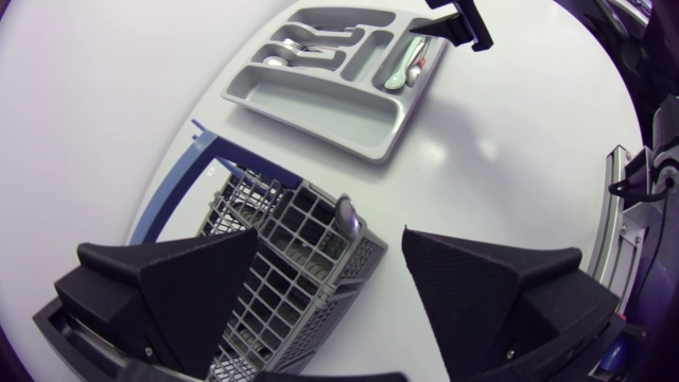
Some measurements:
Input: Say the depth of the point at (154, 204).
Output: 10.8 centimetres
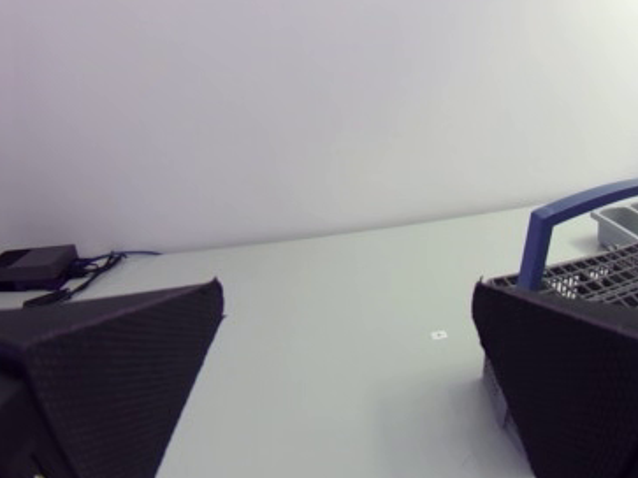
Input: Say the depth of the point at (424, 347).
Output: 44.6 centimetres
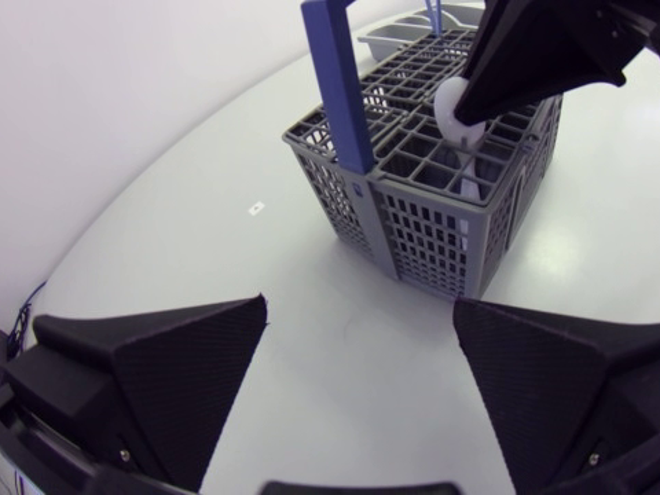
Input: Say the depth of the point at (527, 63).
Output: 7.9 centimetres
